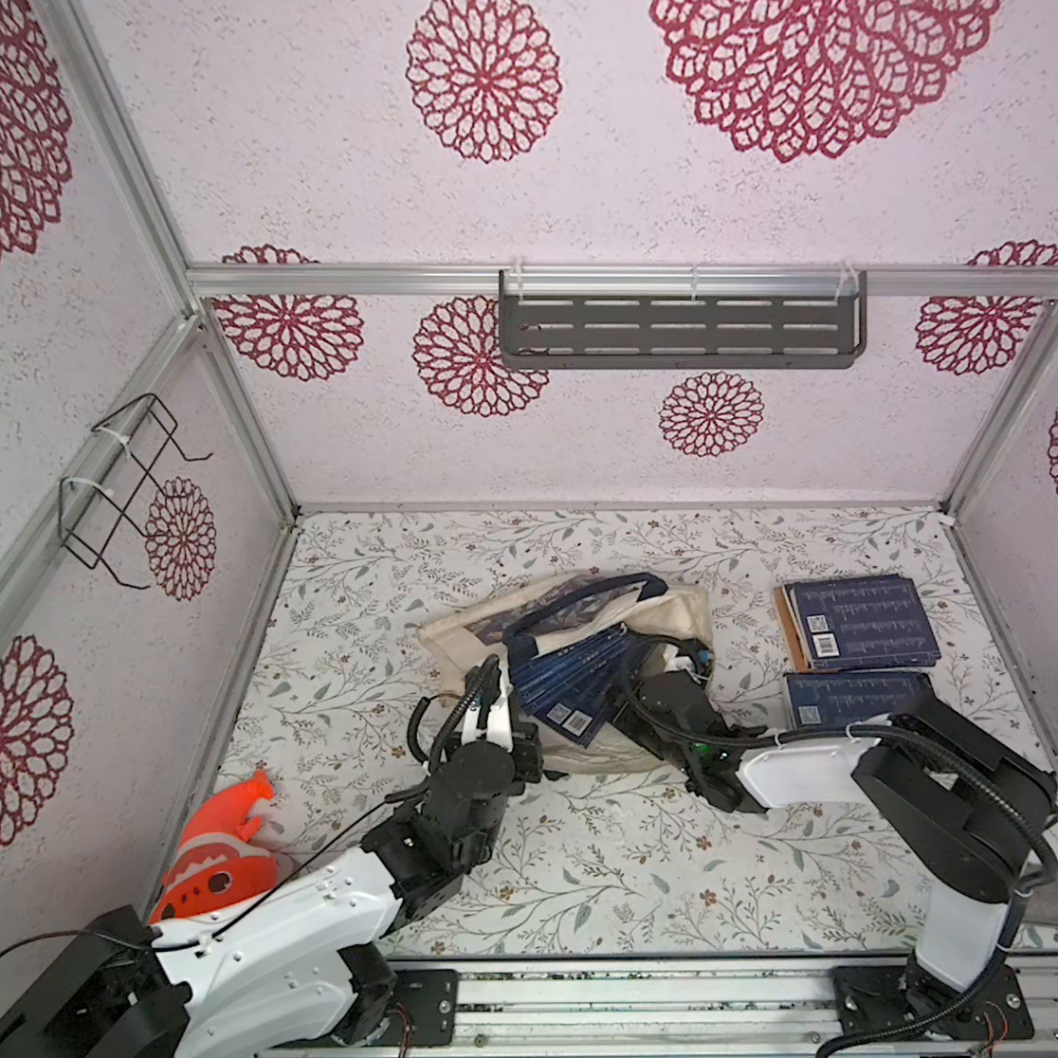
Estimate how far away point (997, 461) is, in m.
1.164
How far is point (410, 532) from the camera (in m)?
1.206
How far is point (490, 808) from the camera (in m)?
0.616
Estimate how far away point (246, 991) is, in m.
0.493
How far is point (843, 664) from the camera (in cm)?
98.7
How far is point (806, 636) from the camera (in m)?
1.005
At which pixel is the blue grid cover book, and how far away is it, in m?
(880, 621), 1.014 m
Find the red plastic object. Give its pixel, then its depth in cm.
(218, 866), 76.6 cm
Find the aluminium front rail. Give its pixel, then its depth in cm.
(651, 1011), 77.0 cm
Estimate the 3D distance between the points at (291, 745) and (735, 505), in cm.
80.7
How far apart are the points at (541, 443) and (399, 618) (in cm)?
36.9
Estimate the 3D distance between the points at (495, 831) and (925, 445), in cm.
95.6
